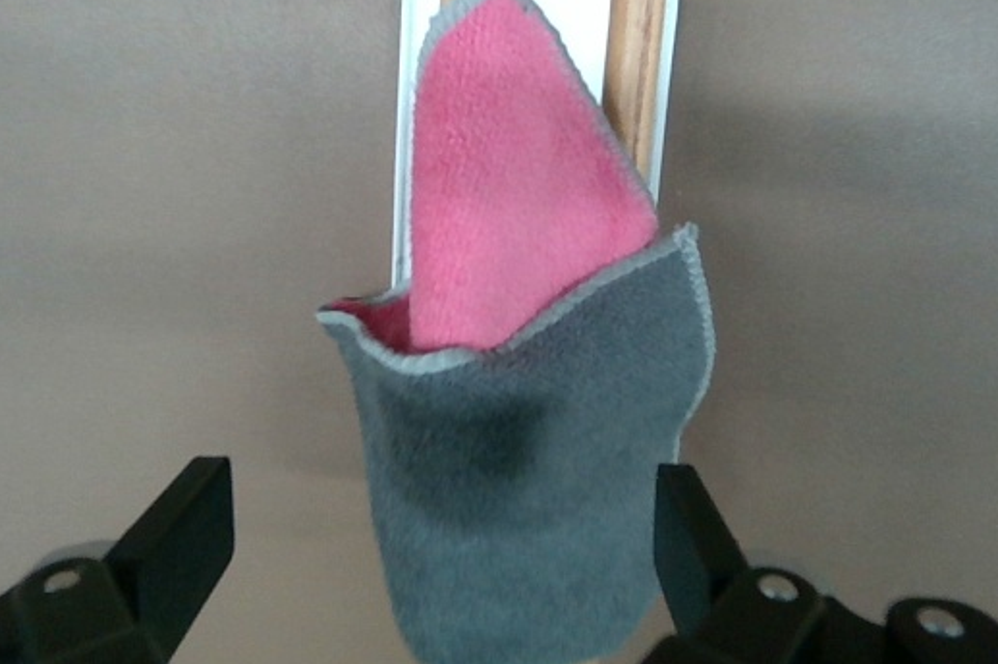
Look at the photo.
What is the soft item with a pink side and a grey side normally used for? It looks like a cleaning cloth, normally used for wiping or drying surfaces.
Given the gripper's current pointing direction, how far ahead of the fingertips is the cloth at (x=526, y=487) in inches? It's 1.3 inches.
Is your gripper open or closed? It is open
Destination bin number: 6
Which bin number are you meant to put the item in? Bin 6
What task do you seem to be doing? Handling a cloth, perhaps picking up or folding it
left or right to line up w/ the cloth at (x=526, y=487)? Right, I think.
